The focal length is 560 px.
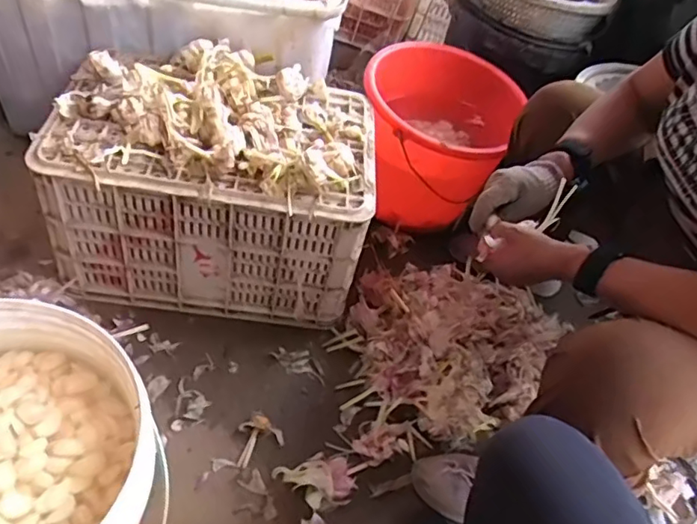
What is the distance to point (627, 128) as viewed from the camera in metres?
0.777

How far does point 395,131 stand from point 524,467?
0.669 meters

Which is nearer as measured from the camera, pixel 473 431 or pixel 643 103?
pixel 643 103

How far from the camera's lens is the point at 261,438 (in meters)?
0.891

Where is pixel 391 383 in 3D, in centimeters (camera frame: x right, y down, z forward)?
(7.2, 20.4, 94.1)

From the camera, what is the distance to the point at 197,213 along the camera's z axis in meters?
0.858

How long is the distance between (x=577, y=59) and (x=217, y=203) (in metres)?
0.770

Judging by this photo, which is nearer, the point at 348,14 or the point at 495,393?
the point at 495,393

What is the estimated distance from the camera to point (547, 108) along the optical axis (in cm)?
87.4

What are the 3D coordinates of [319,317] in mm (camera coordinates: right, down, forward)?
(-53, 101, 1032)

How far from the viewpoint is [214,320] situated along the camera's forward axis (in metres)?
1.019

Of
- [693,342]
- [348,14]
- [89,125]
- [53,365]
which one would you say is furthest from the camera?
[348,14]

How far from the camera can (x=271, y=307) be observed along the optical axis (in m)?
1.017

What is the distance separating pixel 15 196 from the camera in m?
1.117

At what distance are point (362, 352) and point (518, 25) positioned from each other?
2.434ft

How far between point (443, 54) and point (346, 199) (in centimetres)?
46.8

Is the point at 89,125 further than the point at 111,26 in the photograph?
No

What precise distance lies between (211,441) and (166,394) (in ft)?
0.360

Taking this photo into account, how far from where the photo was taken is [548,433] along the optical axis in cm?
49.5

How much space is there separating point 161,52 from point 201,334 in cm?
50.8

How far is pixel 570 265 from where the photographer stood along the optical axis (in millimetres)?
652

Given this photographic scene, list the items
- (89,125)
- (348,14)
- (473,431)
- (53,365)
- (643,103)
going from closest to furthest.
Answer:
(53,365), (643,103), (89,125), (473,431), (348,14)

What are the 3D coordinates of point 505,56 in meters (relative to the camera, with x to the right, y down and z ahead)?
(0.330, -0.430, 1.177)
